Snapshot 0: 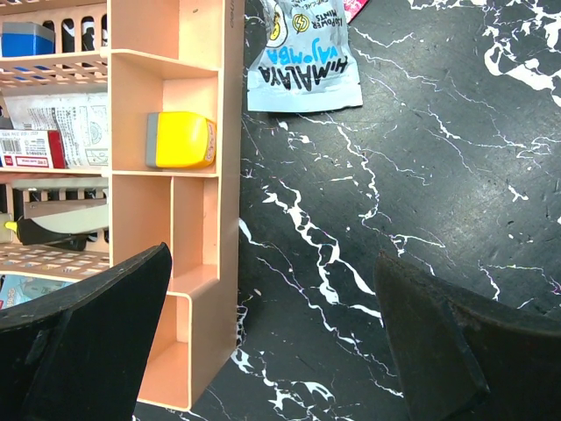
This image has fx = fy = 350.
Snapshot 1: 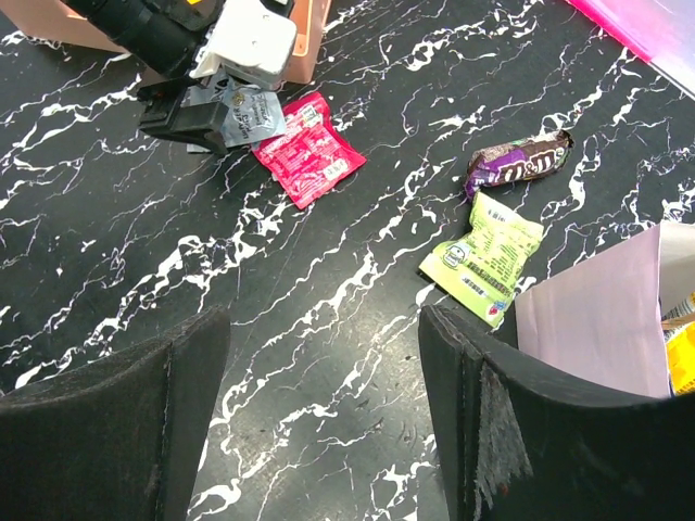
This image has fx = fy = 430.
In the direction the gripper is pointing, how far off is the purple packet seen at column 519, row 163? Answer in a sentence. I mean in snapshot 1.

Ignoring sideways offset, the purple packet seen at column 519, row 163 is ahead of the fingertips along the tool axis by 0.231 meters.

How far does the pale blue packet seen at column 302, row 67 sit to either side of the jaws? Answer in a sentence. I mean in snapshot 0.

The left/right gap between the gripper fingers and the pale blue packet seen at column 302, row 67 measures 0.023 meters right.

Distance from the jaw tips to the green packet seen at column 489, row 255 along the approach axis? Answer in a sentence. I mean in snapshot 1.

Only counting the approach direction, the green packet seen at column 489, row 255 is forward of the fingertip plane by 0.164 meters.

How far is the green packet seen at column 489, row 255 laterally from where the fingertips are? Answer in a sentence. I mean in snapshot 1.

The off-center distance of the green packet seen at column 489, row 255 from the gripper centerline is 0.137 meters right.

